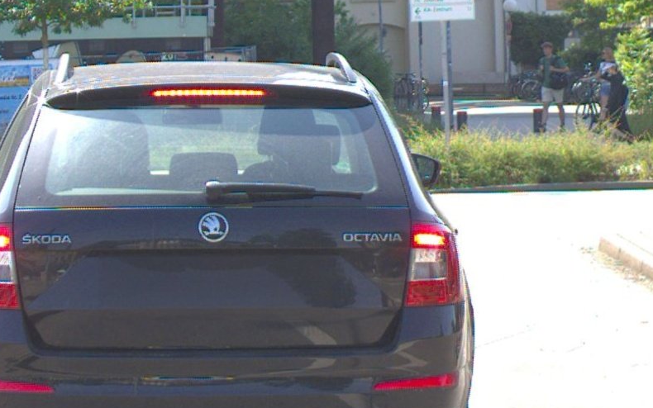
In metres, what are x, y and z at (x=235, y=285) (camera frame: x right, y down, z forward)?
(-0.27, 0.24, 8.58)

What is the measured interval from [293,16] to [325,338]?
2307 inches

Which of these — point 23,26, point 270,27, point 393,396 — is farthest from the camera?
point 270,27

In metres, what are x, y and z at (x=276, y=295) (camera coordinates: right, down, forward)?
(-0.15, 0.27, 8.58)

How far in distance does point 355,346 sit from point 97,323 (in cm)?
78

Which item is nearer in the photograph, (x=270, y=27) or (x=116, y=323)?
(x=116, y=323)

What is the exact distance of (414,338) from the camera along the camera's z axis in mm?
8611

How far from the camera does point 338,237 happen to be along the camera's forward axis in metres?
8.53

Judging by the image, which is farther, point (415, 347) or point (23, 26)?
point (23, 26)

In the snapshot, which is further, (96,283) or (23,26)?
(23,26)

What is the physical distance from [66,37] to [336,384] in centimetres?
3685

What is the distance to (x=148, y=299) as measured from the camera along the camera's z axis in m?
8.48

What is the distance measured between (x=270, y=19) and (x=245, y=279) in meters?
58.1

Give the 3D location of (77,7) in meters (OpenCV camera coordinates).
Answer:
(-3.94, -3.11, 44.70)

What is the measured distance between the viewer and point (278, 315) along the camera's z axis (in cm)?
853

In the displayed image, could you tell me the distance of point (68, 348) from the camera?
8.40 metres

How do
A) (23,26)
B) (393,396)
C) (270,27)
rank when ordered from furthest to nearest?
(270,27) → (23,26) → (393,396)

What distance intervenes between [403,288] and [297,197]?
419 mm

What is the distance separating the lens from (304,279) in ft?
27.9

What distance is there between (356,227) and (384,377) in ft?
1.48

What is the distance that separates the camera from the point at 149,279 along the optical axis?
8.17m

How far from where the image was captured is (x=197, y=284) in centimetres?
858

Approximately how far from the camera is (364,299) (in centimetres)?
855
